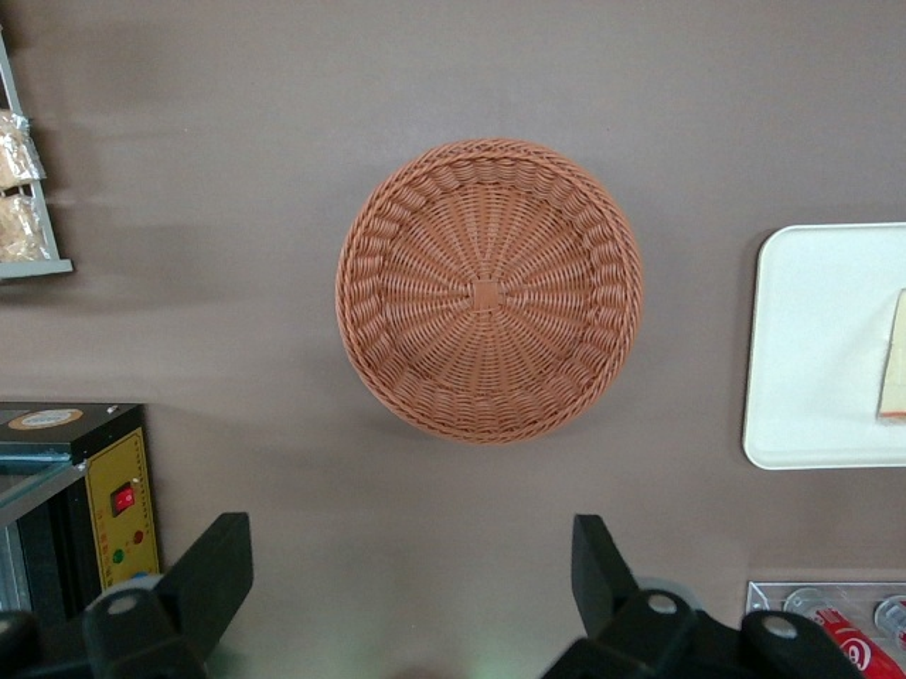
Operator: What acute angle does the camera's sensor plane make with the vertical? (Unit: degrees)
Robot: Approximately 79 deg
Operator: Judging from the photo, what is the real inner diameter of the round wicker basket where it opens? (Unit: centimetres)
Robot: Approximately 27.6 cm
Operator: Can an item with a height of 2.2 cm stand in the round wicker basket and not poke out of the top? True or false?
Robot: True
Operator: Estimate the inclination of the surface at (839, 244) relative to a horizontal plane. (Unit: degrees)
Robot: Approximately 1 deg
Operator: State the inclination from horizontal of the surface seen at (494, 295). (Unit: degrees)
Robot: Approximately 1 deg
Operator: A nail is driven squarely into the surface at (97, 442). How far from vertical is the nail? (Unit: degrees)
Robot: Approximately 89 deg
